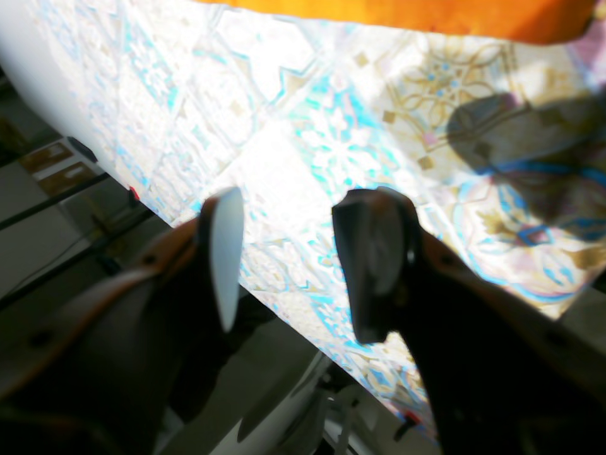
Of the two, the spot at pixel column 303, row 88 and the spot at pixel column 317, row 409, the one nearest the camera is the spot at pixel column 303, row 88.
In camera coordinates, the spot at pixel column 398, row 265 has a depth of 8.4 cm.
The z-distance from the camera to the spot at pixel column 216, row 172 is 42.0 cm.
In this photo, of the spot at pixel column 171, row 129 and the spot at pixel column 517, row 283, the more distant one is the spot at pixel column 171, row 129.
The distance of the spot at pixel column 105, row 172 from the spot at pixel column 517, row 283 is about 109.1 cm.
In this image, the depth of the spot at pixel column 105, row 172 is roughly 100.8 cm.
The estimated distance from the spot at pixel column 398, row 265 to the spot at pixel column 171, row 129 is 42.8 cm.
